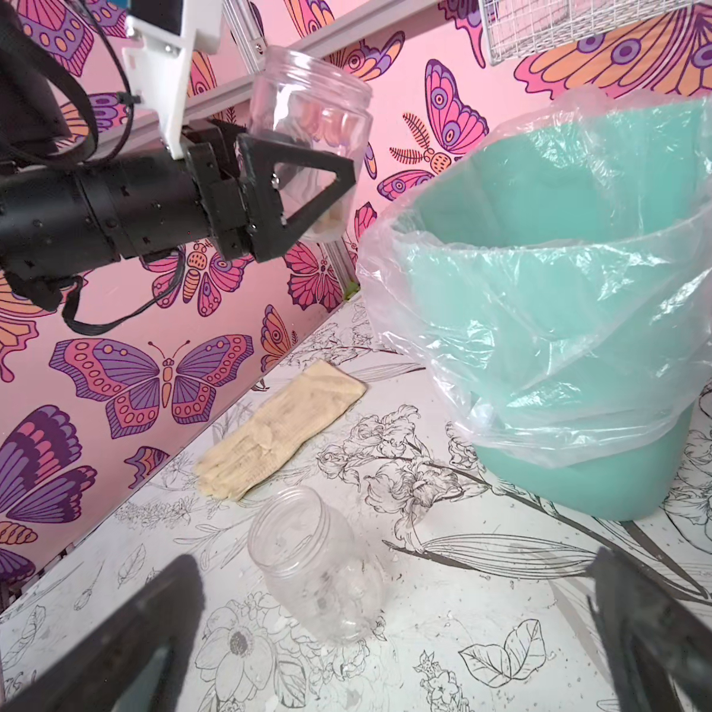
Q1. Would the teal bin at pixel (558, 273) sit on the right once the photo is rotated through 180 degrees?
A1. no

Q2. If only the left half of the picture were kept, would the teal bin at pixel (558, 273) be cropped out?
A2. yes

